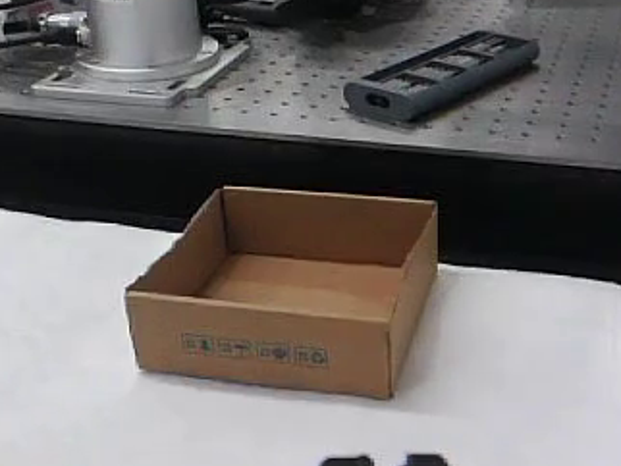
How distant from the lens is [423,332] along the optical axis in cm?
56.1

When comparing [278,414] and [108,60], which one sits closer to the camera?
[278,414]

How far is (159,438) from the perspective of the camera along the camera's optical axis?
492mm

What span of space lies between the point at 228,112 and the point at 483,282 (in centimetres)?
25.8

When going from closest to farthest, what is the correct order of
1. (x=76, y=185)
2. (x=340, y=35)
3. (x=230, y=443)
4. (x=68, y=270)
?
1. (x=230, y=443)
2. (x=68, y=270)
3. (x=76, y=185)
4. (x=340, y=35)

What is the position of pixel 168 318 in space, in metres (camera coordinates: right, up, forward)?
(-0.077, -0.047, 0.523)

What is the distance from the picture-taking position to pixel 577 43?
0.874m

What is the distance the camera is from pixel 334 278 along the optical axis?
24.54 inches

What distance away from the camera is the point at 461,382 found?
51.6 centimetres

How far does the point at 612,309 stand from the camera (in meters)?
0.571

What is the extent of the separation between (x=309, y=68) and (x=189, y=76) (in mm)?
107

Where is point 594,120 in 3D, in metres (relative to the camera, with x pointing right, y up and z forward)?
(0.215, 0.086, 0.706)

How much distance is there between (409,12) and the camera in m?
0.983

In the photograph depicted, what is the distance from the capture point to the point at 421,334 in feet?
1.836

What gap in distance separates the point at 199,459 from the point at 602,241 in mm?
333

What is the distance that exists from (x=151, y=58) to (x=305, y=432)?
1.369ft

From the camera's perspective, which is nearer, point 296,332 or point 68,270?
point 296,332

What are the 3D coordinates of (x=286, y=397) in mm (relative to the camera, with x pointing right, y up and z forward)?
(-13, -90, 514)

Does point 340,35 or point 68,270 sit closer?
point 68,270

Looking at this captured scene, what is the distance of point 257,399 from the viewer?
516mm

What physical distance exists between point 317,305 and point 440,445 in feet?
0.498

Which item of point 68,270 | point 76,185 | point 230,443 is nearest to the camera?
point 230,443

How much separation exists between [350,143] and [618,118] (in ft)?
0.678
